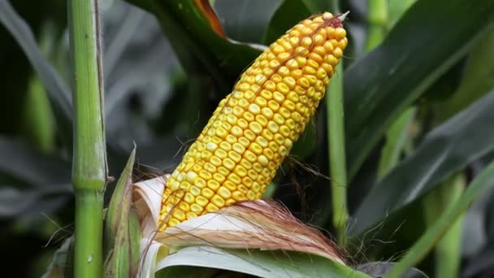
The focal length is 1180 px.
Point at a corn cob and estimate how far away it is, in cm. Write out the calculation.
Pixel: (257, 123)
Endpoints: (164, 228), (343, 15)
Size in pixels = √((343 - 164)² + (228 - 15)²) = 278 px
Actual size ≈ 17.8 cm
Distance from the camera = focal length · actual size / size in pixels = 1180 · 17.8 / 278 = 75.6 cm
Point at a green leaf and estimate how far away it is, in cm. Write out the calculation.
Pixel: (119, 200)
Endpoints: (108, 242), (134, 148)
Size in pixels = √((134 - 108)² + (242 - 148)²) = 98 px
Actual size ≈ 6.0 cm
Distance from the camera = focal length · actual size / size in pixels = 1180 · 6.0 / 98 = 72.2 cm
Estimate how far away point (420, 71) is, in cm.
96.5
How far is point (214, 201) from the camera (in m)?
0.750
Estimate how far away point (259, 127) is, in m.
0.753
